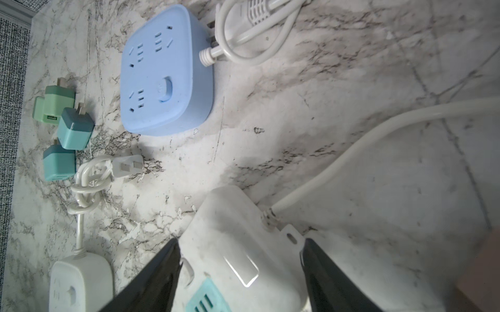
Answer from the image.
For alignment with the teal plug at (75, 128), the direction of travel is left.
Only counting the approach direction, the teal plug at (75, 128) is forward of the fingertip plane by 16.5 centimetres.
